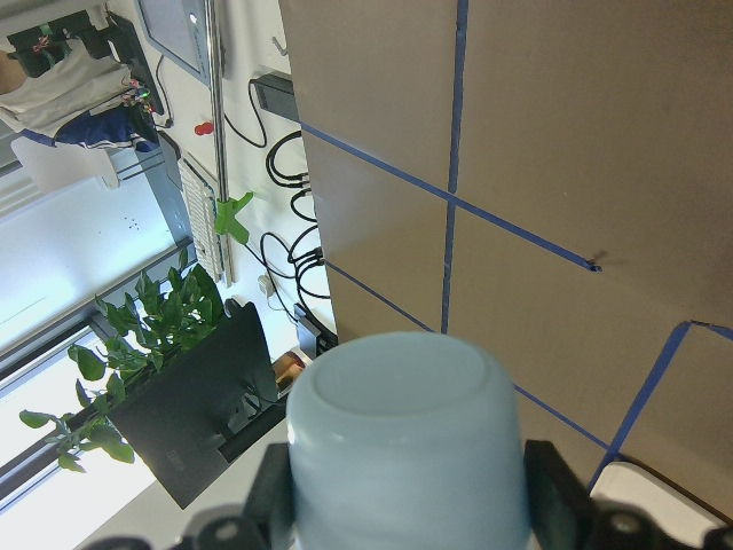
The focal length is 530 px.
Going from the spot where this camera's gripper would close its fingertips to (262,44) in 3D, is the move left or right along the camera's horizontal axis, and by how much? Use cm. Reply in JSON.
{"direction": "left", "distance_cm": 16.3}

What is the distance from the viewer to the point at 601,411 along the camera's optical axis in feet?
1.894

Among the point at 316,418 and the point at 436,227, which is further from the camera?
the point at 436,227

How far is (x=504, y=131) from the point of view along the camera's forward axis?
1.501ft

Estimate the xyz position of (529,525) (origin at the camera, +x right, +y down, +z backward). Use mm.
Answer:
(41, 64, -136)

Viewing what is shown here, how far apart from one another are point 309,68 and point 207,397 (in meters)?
0.706

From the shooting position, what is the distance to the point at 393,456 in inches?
4.31

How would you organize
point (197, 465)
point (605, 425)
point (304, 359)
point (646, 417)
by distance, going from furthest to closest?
1. point (304, 359)
2. point (197, 465)
3. point (605, 425)
4. point (646, 417)

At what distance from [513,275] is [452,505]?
46.3 centimetres

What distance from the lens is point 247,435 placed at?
1151 mm

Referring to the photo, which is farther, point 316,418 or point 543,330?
point 543,330

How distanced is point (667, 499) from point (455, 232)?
1.222ft

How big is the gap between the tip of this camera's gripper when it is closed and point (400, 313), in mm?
612

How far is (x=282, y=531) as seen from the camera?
132mm

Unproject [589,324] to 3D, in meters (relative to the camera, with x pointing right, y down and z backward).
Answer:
(0.214, 0.048, -0.517)

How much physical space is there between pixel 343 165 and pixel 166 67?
56.7cm

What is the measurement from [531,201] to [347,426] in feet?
1.337

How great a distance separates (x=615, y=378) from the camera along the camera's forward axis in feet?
1.751

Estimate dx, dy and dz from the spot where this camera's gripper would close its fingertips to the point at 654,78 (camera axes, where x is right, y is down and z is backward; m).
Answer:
(0.176, -0.187, -0.188)

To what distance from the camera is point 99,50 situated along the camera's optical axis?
3.482 feet

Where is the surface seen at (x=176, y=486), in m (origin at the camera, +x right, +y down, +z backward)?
(-0.402, 0.443, -1.116)

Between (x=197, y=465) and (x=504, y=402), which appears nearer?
(x=504, y=402)

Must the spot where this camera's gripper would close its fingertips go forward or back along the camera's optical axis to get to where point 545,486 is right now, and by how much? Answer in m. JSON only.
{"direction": "back", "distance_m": 0.027}

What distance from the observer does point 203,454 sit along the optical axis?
1.130 metres

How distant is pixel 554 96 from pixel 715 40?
113mm

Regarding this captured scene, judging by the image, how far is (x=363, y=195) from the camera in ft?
2.174

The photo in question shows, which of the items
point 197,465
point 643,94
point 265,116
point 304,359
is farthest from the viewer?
point 304,359
